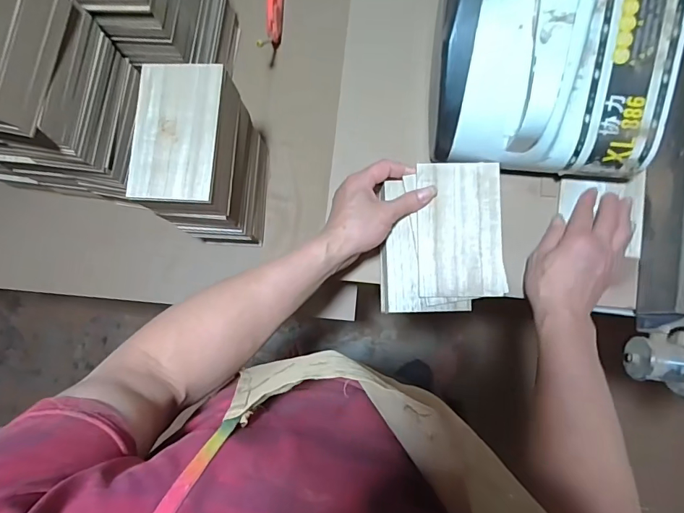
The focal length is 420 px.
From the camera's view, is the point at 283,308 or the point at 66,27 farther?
the point at 66,27

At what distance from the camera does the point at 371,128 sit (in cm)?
59.3

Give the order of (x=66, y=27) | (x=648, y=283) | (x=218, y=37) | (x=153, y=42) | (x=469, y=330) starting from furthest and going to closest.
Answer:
(x=469, y=330), (x=218, y=37), (x=153, y=42), (x=648, y=283), (x=66, y=27)

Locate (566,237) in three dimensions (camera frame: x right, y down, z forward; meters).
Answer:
(0.262, -0.021, 0.527)

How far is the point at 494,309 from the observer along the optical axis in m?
1.328

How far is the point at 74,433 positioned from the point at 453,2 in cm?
50.9

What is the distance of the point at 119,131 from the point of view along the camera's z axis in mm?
595

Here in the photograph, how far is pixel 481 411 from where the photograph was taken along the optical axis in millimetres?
1325

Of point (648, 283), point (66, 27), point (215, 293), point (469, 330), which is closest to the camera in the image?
point (215, 293)

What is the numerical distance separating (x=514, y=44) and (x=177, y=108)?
1.191 feet

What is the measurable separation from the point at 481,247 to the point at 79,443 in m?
0.444

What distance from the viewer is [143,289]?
1582 mm

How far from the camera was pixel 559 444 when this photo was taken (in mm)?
402

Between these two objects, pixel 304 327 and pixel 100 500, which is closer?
pixel 100 500

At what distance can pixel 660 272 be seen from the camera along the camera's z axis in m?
0.509

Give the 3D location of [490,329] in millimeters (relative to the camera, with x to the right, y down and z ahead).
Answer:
(452, 230, 1333)

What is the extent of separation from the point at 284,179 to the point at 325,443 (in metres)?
0.537

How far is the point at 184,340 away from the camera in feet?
1.225

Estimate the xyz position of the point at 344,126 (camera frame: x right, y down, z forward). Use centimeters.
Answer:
(0.1, -17.9, 60.1)

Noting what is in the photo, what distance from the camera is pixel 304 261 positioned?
1.452 feet

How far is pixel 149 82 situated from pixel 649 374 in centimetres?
71.9

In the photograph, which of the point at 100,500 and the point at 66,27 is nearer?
the point at 100,500

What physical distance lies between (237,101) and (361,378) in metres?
0.410
